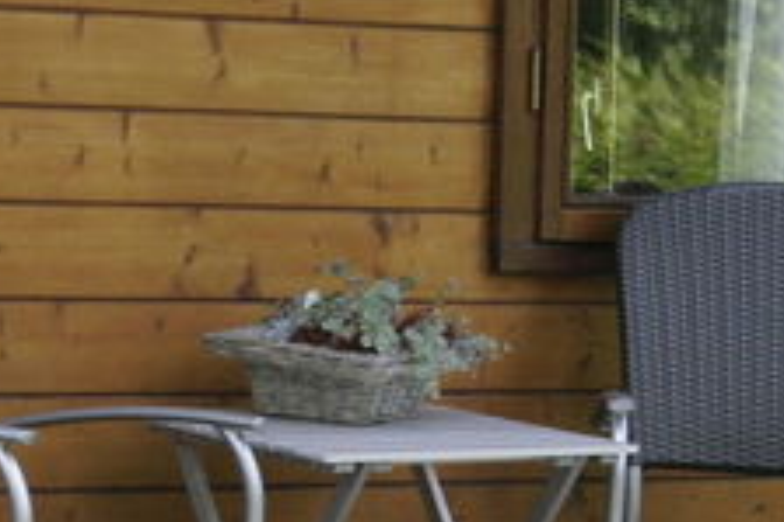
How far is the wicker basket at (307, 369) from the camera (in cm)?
891.1
